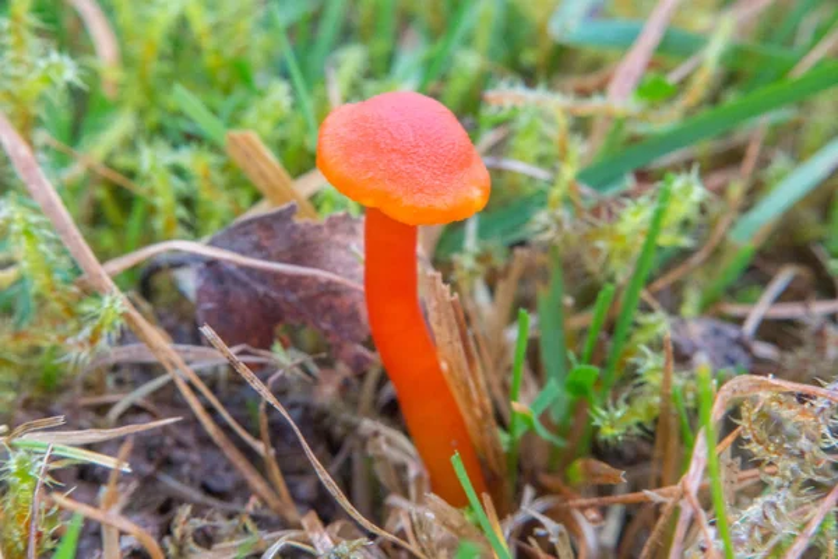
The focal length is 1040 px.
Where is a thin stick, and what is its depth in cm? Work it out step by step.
Position in the image: (217, 255)
Opposite edges: (108, 260), (362, 285)
Span in the image = sqrt((362 - 108)**2 + (285 - 260)**2) = 255 px
Actual span ~ 3.3 cm
Distance from the camera = focal length * actual span / span in the image = 1040 * 3.3 / 255 = 13.5 cm
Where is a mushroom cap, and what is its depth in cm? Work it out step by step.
Position in the image: (404, 158)
Opposite edges: (321, 126), (488, 192)
Span in the image = sqrt((488 - 321)**2 + (192 - 126)**2) = 180 px
Actual span ~ 1.9 cm
Distance from the camera = focal length * actual span / span in the image = 1040 * 1.9 / 180 = 11.0 cm
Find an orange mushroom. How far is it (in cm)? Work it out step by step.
Position in the image: (401, 199)
Opposite edges: (387, 95), (443, 498)
Span in the image = sqrt((443 - 387)**2 + (498 - 95)**2) = 407 px
Actual span ~ 4.4 cm
Distance from the camera = focal length * actual span / span in the image = 1040 * 4.4 / 407 = 11.2 cm
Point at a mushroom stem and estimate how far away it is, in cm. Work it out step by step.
Position in the image: (415, 357)
Opposite edges: (370, 208), (460, 505)
Span in the image = sqrt((460 - 370)**2 + (505 - 208)**2) = 310 px
Actual span ~ 3.6 cm
Distance from the camera = focal length * actual span / span in the image = 1040 * 3.6 / 310 = 12.1 cm
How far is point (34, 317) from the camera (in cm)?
13.7
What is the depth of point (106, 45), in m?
0.17
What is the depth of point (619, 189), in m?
0.16
